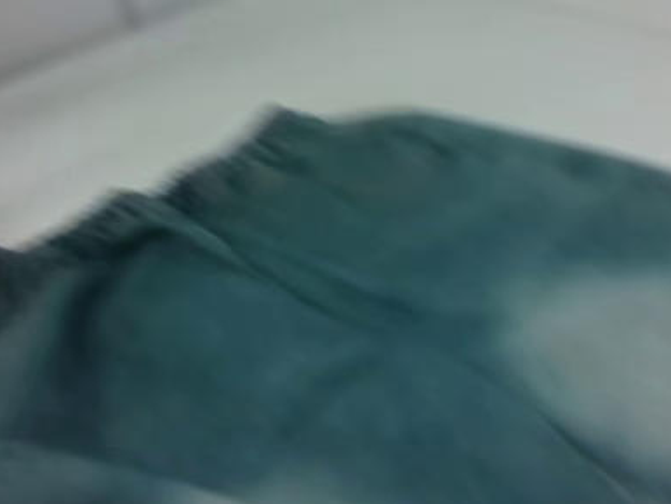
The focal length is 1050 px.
Measured from the camera, point x=612, y=86 is 24.4 in away.
distance from point x=612, y=86 to point x=256, y=327 is roughly 10.6 in
Relative to the camera, point x=378, y=461 sits at a depth of 16.0 in.
Measured from the camera, point x=666, y=32 is 26.0 in away.
The straight-line distance between point x=666, y=32 and point x=418, y=484 is 15.4 in.
Looking through the camera, point x=131, y=233 is about 23.5 in away.
As the crow flies, point x=378, y=461 to point x=485, y=25 is 16.8 in.
